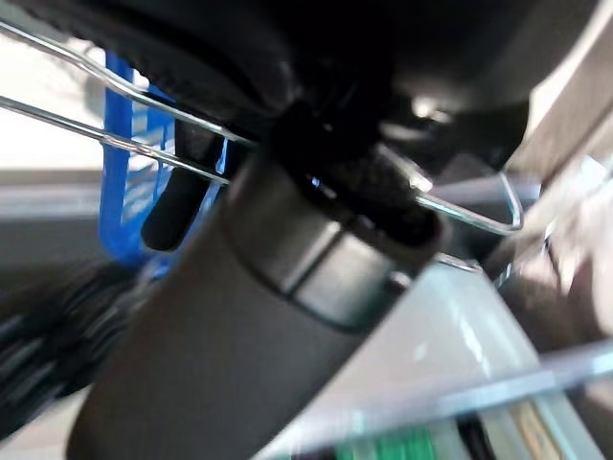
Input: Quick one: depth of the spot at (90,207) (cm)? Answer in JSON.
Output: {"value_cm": 52.7}
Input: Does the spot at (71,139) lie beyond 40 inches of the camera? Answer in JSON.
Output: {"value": false}
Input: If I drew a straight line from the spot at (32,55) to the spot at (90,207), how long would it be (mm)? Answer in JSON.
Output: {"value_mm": 252}
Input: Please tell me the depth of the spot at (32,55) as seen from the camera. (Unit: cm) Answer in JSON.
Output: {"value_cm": 44.8}
